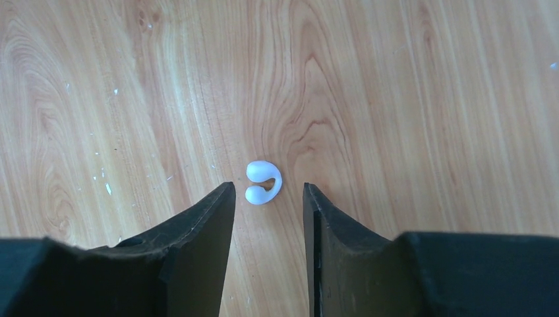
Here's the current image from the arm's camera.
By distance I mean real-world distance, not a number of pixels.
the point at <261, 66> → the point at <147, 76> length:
8.1 centimeters
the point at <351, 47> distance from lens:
17.1 centimeters
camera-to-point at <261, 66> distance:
18.1 centimeters
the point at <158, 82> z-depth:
19.4 centimeters
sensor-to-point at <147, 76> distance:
19.5 centimeters
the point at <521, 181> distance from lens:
16.0 centimeters
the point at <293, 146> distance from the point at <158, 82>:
10.3 centimeters
